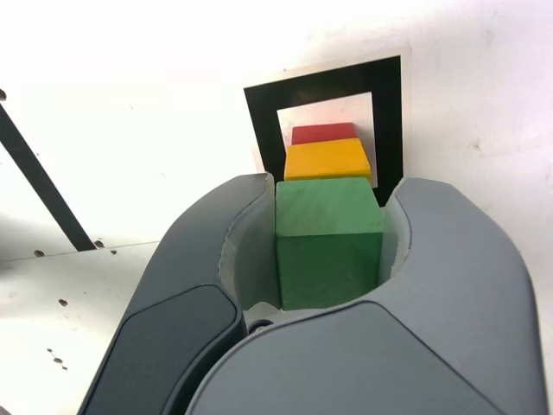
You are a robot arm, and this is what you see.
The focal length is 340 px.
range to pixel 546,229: 257 mm.
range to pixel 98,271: 321 mm.
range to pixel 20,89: 229 mm.
